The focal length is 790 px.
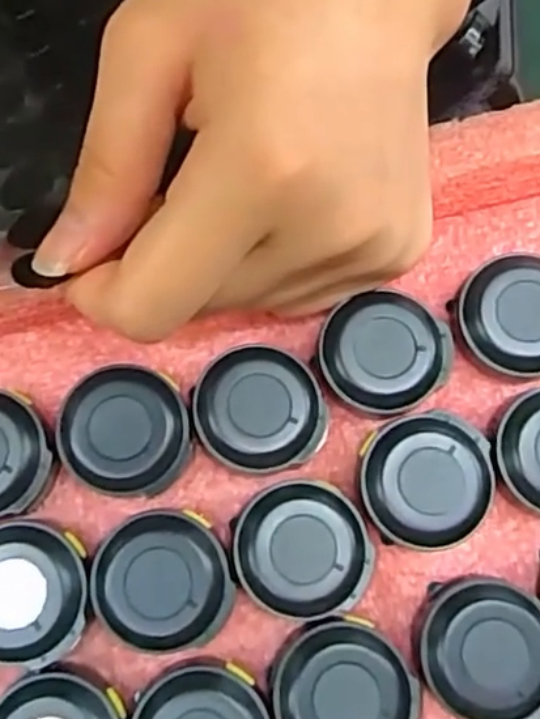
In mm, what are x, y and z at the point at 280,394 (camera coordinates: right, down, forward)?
(2, 8, 177)

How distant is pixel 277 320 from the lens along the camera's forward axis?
194 mm

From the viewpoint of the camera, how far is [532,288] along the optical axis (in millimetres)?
183

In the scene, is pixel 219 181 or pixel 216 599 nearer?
pixel 219 181

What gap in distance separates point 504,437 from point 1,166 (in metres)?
0.133

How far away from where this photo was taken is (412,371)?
0.180 meters

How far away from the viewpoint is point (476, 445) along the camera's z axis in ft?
0.585

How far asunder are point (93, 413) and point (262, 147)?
0.241 ft

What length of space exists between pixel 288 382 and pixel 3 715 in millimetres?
92

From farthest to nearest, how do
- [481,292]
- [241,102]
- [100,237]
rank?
[481,292]
[100,237]
[241,102]

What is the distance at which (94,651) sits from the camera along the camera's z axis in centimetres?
17.5

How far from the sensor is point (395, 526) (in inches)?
6.87

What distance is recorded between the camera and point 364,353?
7.12 inches

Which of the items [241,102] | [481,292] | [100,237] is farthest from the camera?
[481,292]

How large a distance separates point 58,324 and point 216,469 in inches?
2.06

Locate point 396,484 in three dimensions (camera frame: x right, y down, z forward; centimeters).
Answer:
(2.7, 2.7, 17.3)

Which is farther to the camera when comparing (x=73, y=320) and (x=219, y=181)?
(x=73, y=320)

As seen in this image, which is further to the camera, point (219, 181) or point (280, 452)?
point (280, 452)

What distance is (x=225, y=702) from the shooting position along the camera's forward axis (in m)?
0.166

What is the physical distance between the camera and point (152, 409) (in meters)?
0.175

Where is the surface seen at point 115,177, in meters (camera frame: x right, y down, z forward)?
(-0.031, -0.037, 0.155)

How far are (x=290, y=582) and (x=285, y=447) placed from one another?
29 millimetres

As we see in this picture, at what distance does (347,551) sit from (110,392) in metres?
0.062
